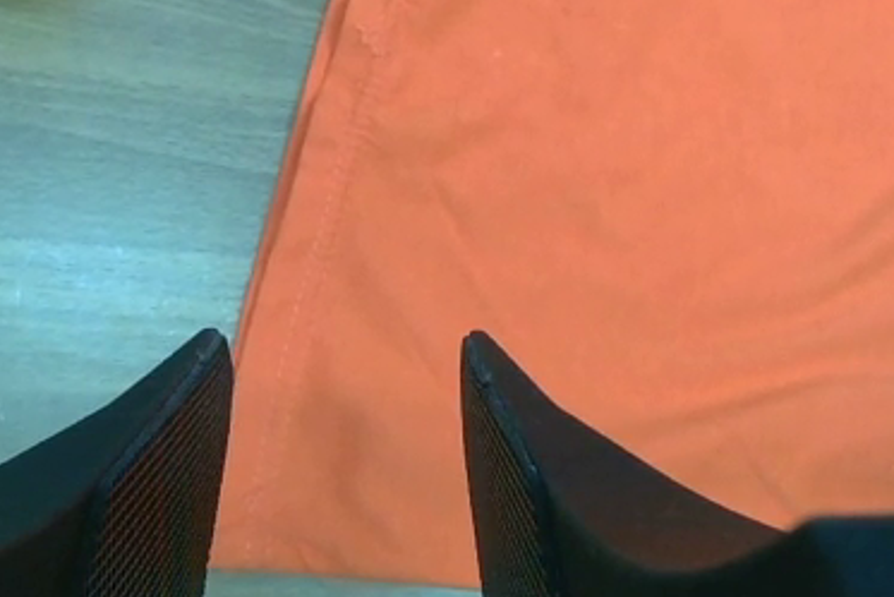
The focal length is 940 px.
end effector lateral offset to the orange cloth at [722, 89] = Right: 0.12 m
